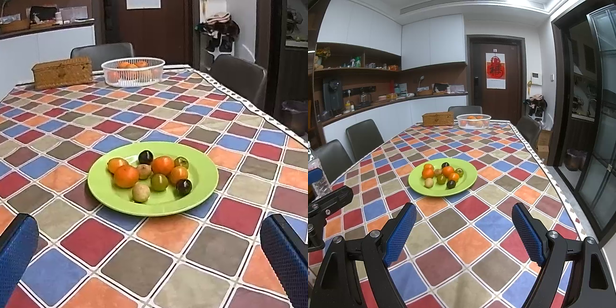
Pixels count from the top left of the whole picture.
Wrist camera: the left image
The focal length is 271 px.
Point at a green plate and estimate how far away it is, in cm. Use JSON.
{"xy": [203, 190], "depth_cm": 40.9}
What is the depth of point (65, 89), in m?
1.035
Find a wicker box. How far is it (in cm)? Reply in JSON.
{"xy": [63, 73], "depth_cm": 106.1}
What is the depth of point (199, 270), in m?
0.291
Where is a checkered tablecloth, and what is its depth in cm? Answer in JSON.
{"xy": [135, 280], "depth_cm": 28.2}
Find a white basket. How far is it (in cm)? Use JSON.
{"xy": [134, 72], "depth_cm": 99.7}
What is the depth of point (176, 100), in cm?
85.3
